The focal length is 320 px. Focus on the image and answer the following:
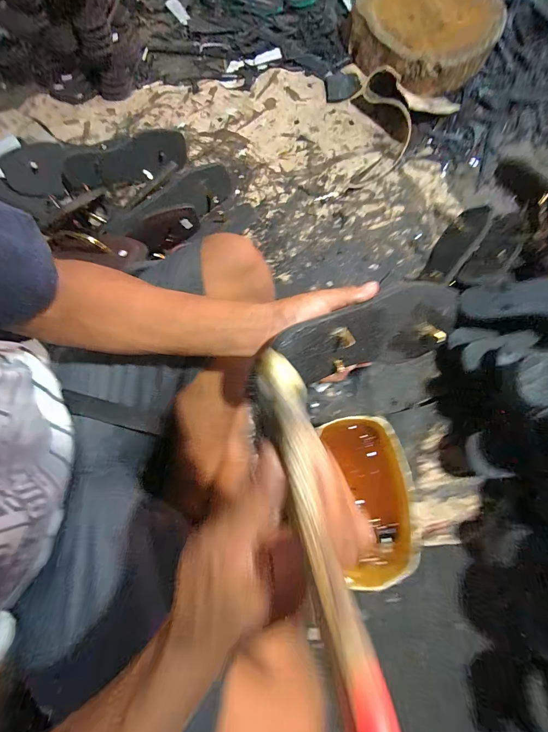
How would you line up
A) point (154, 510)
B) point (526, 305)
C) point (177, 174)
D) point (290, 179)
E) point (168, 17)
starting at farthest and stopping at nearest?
point (168, 17) → point (290, 179) → point (177, 174) → point (526, 305) → point (154, 510)

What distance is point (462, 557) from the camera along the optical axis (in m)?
0.52

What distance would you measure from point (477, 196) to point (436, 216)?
0.415 ft

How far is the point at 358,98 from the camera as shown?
0.72 metres

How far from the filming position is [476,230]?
0.58 metres

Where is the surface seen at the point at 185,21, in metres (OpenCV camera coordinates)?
(-0.262, -1.024, 0.832)

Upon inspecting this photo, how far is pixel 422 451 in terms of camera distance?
21.45 inches

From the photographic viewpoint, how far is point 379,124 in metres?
0.72

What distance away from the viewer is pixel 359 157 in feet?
2.29

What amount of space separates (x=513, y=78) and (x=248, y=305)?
1.04 metres

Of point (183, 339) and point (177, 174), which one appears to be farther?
point (177, 174)

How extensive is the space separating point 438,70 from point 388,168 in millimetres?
273

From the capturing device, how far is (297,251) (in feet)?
2.12

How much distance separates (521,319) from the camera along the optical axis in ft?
1.65

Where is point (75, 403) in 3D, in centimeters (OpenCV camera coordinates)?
(-23.5, 4.0, 39.3)

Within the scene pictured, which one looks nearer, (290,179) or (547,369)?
(547,369)

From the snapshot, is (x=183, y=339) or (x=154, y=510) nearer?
(x=183, y=339)

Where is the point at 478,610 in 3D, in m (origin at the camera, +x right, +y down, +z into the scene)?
(0.285, 0.331, 0.497)

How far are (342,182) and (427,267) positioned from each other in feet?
0.90

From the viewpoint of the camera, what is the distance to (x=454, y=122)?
0.72 metres

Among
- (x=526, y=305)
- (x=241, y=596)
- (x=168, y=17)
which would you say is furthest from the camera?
(x=168, y=17)

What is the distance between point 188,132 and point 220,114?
9.3cm

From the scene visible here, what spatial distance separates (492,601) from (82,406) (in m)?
0.60
